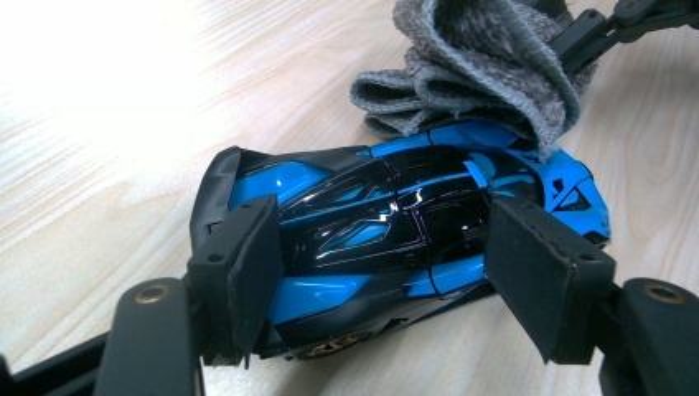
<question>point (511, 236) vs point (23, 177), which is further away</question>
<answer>point (23, 177)</answer>
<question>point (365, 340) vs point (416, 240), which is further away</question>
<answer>point (365, 340)</answer>
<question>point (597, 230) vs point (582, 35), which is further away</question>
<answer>point (582, 35)</answer>
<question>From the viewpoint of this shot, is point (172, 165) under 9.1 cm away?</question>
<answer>No</answer>
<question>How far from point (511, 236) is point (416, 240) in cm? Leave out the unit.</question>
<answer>2.3</answer>
